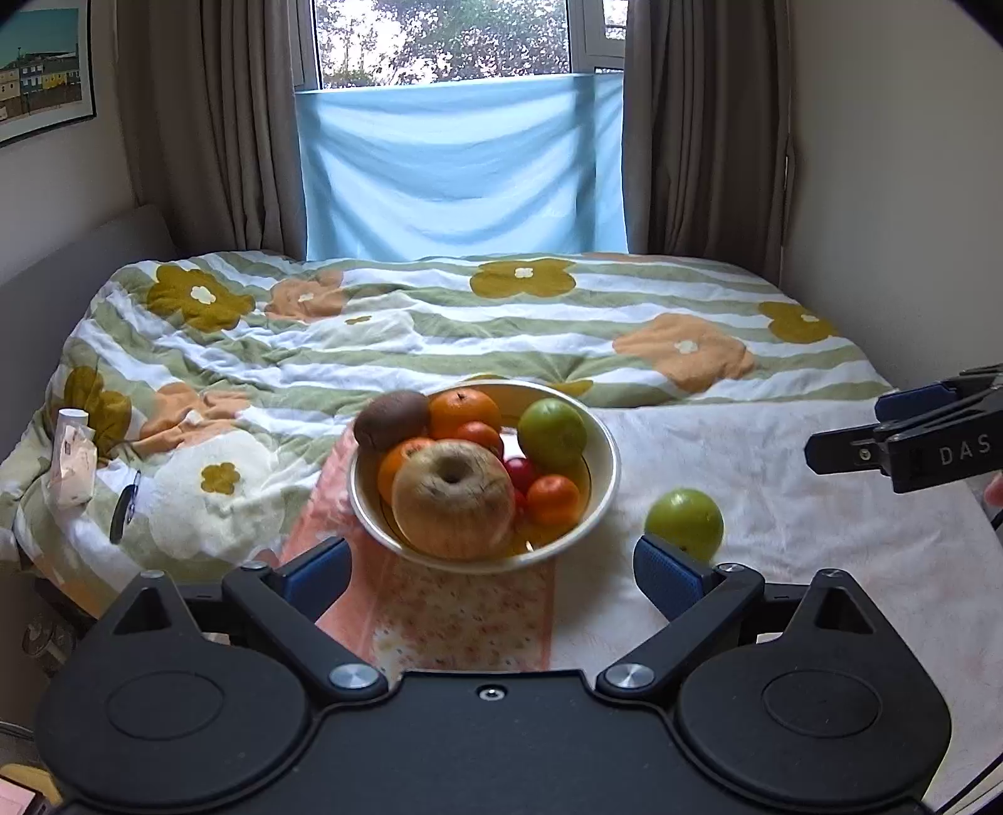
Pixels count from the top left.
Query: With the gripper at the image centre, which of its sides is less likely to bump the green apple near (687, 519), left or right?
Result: left
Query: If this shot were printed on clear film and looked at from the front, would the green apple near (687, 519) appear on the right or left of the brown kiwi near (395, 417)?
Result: right
